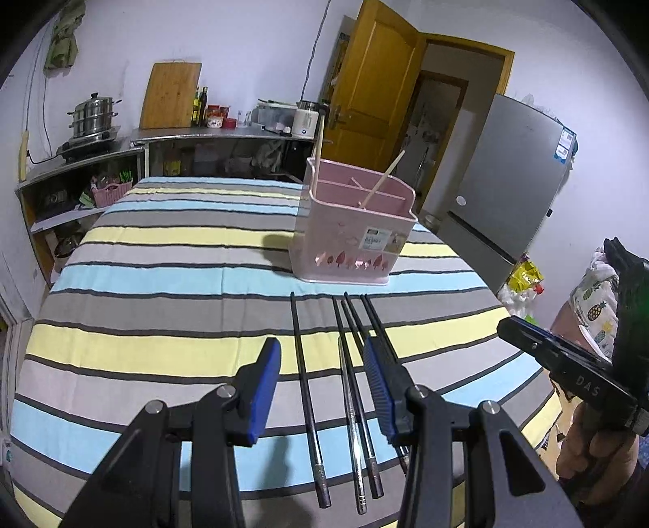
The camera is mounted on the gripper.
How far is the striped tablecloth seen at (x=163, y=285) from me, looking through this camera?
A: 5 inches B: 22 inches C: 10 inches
C

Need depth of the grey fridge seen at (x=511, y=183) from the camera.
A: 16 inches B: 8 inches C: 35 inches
C

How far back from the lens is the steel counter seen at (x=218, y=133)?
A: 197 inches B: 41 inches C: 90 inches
B

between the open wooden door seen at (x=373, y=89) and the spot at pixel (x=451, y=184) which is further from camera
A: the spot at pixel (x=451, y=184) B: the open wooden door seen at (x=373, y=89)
A

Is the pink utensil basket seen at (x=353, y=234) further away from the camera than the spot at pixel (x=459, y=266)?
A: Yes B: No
B

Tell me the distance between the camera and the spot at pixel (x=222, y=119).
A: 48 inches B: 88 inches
A

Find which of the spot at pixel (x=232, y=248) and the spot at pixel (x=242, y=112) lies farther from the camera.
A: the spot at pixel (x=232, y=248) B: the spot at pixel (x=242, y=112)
B

